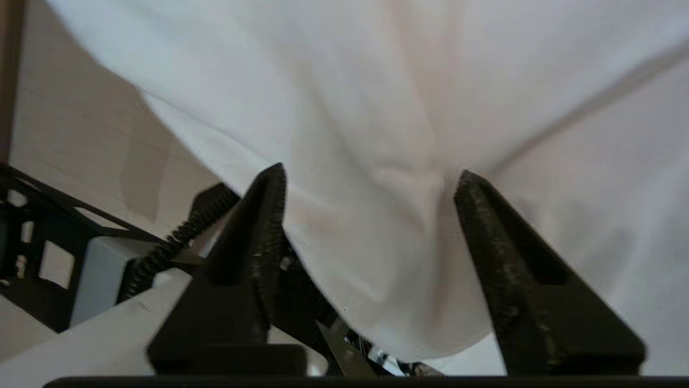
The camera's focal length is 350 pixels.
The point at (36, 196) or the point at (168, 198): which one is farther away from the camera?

the point at (168, 198)

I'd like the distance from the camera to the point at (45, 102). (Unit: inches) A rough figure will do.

approximately 41 inches

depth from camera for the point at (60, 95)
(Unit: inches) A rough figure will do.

approximately 41 inches

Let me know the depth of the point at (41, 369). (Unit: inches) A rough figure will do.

approximately 9 inches

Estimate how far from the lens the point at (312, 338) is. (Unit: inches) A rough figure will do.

approximately 14 inches

